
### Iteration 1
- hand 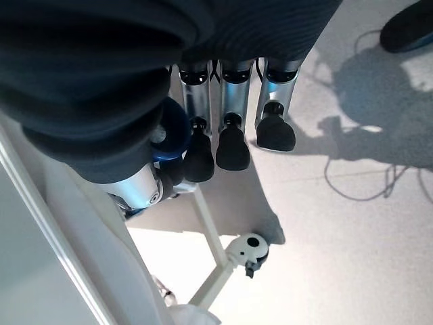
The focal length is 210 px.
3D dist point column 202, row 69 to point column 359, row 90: 472 mm
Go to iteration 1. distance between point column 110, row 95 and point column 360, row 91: 540 mm

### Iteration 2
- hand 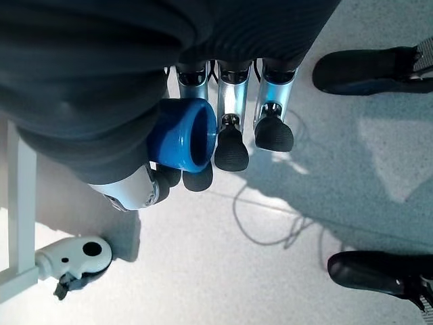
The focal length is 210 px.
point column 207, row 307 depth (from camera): 454 mm
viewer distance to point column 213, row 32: 73 mm
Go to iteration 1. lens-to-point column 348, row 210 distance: 531 mm
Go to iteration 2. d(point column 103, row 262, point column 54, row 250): 95 mm
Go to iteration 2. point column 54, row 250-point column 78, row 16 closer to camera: Point column 78, row 16
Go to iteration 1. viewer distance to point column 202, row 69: 117 mm
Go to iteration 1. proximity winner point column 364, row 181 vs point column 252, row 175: Point column 364, row 181
